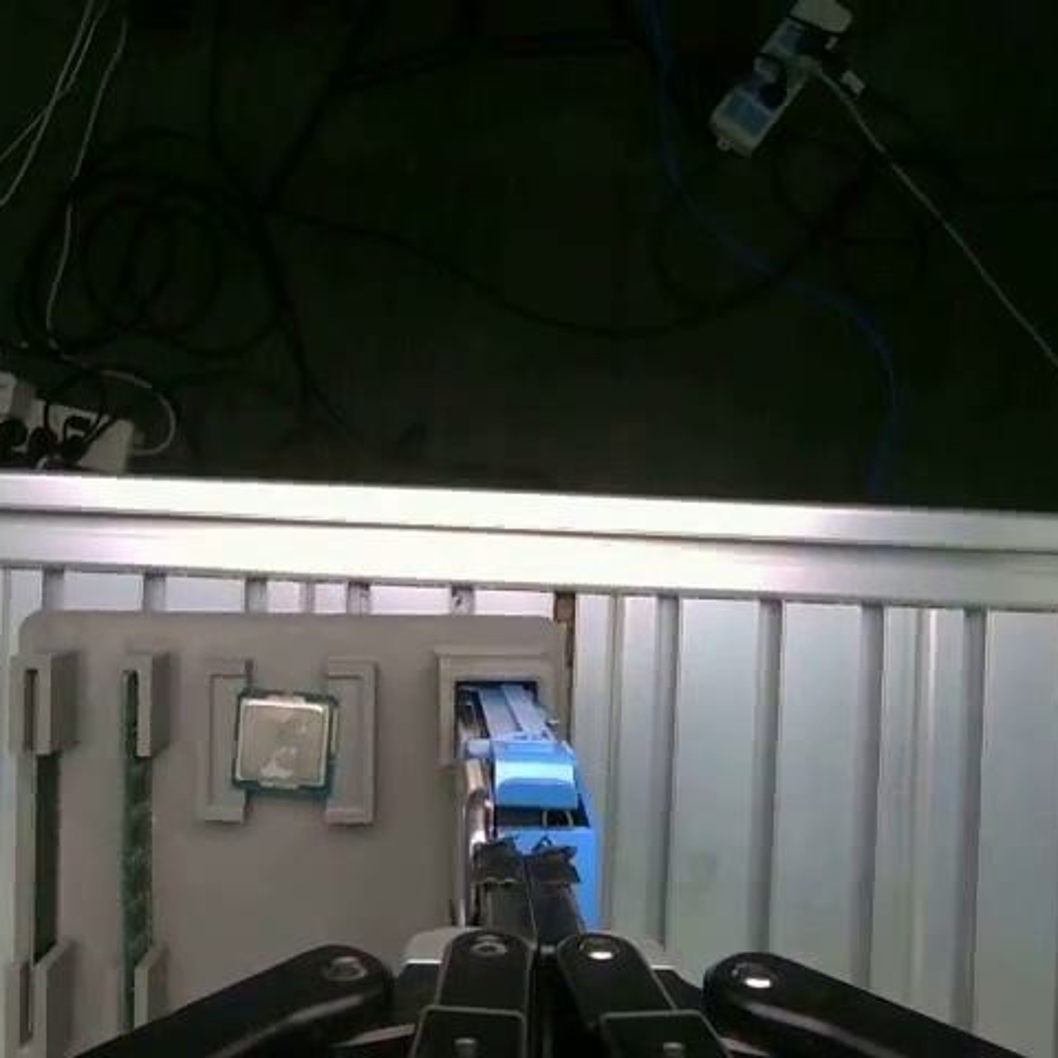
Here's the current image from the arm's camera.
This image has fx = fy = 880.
- Would a person carrying the processor chip over to the disk have to move it toward the right or the left side of the photo?
- right
- Robot gripper fingers open to 2.6cm: is the processor chip narrow enough to fit between them? Write 1 for yes and 0 for no.
- 0
- Does sliding the processor chip across to the disk bring it closer to the camera or take it farther from the camera?
- closer
- Is the disk supposed to come closer to the camera or go farther from the camera to get to the grey fixture tray at pixel column 391, row 880?
- farther
